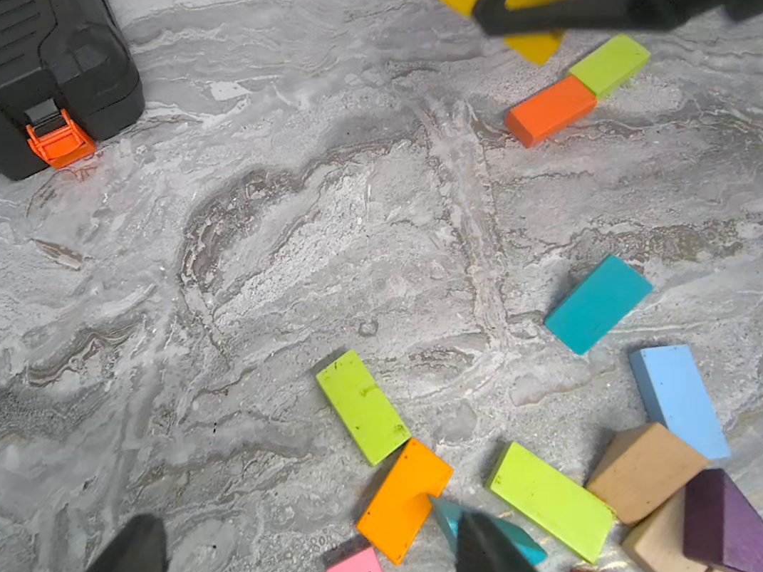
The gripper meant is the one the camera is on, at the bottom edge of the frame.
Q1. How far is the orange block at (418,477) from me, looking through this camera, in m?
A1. 0.275

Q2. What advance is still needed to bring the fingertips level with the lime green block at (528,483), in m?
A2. 0.127

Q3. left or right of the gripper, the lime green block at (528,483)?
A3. right

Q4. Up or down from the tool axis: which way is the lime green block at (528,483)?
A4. down

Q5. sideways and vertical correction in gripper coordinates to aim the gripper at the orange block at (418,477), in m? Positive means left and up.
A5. (-0.062, -0.135)

